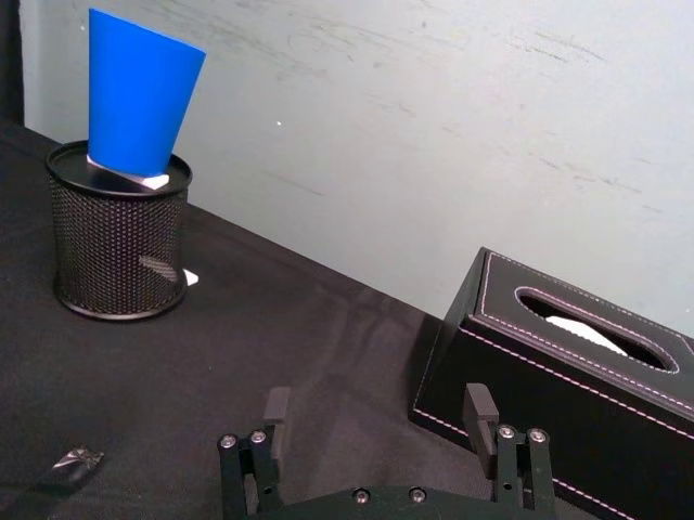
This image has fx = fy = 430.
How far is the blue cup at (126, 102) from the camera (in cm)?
25.0
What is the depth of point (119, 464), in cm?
21.1
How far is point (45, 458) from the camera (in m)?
0.202
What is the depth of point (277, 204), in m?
0.771
